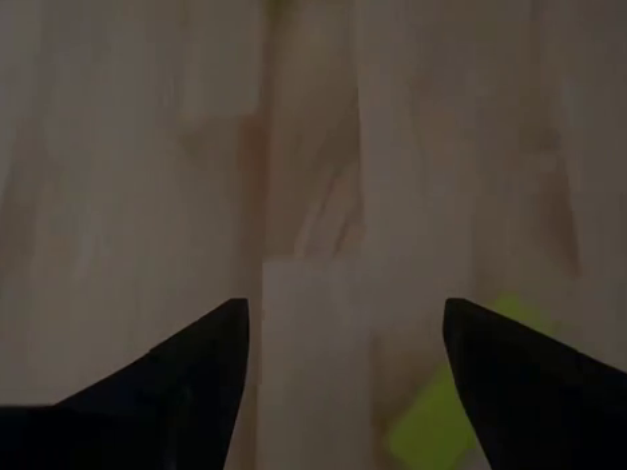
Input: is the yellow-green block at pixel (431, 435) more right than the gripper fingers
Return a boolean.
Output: True
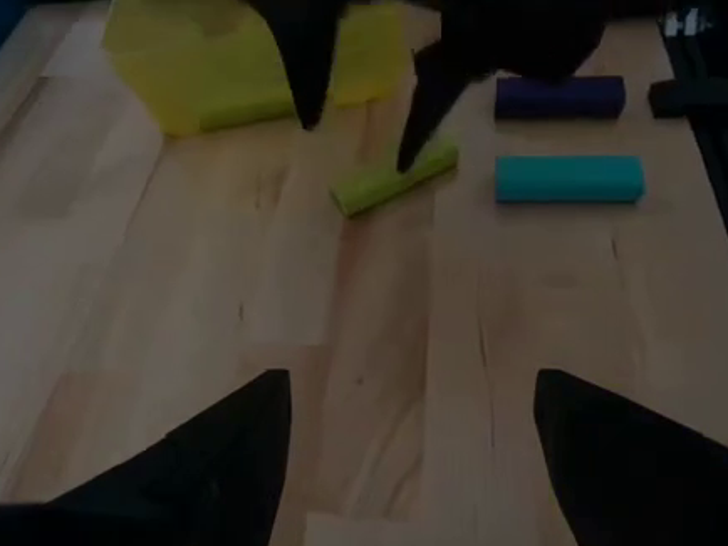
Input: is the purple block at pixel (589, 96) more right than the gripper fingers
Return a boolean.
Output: True
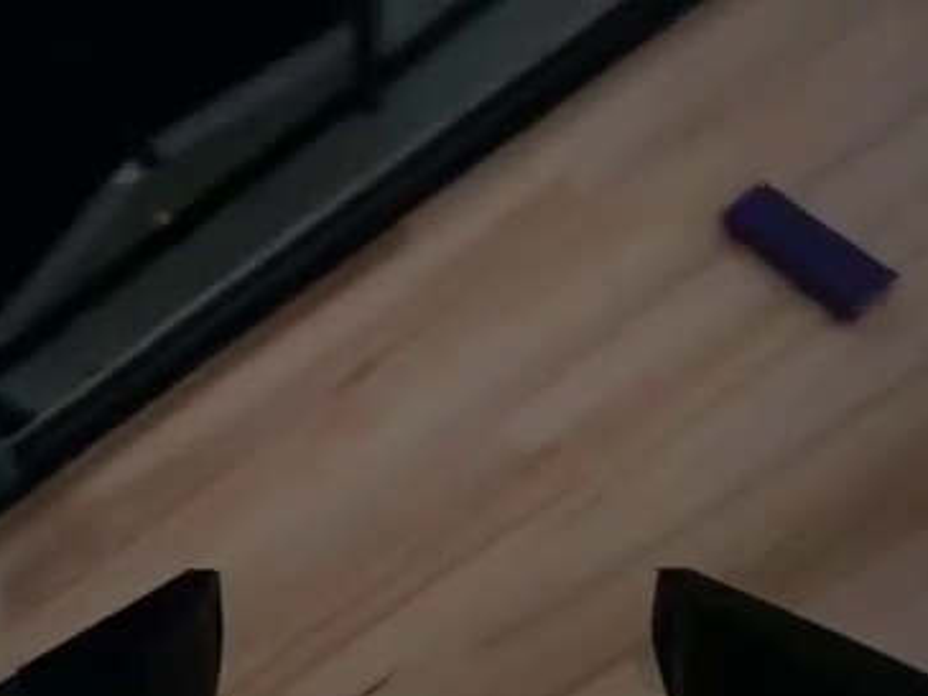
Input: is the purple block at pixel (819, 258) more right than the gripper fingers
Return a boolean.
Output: True
